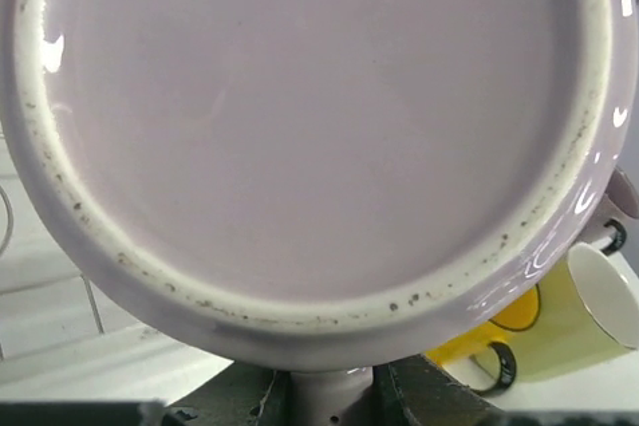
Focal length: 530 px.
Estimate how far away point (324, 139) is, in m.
0.09
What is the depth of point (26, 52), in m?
0.08
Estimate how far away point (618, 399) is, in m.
0.52
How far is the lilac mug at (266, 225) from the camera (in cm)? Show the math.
Real span ≈ 8.6 cm
Opposite edges: (46, 225), (587, 225)
Span in the image = 587 - 46 = 541 px
Depth = focal length · real span / span in the image = 530 · 8.6 / 541 = 8.4 cm
